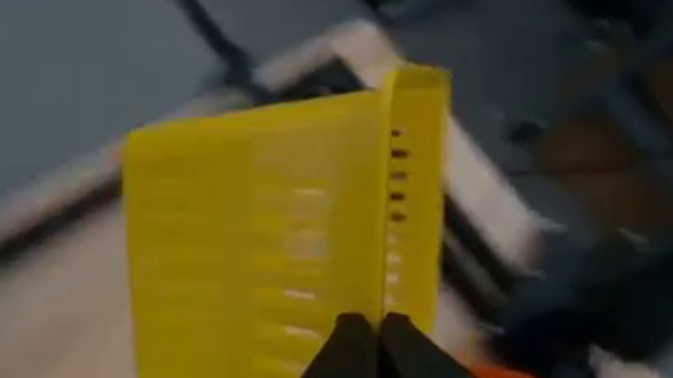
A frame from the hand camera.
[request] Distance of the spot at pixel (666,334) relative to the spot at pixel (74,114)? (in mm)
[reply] 1292 mm
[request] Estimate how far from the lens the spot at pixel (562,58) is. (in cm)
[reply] 280.5 cm
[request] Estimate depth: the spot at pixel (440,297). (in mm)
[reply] 649 mm
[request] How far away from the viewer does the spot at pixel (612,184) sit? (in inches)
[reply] 91.4 in
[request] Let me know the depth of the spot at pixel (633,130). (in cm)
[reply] 218.1 cm
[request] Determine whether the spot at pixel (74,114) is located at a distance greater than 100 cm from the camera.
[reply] Yes
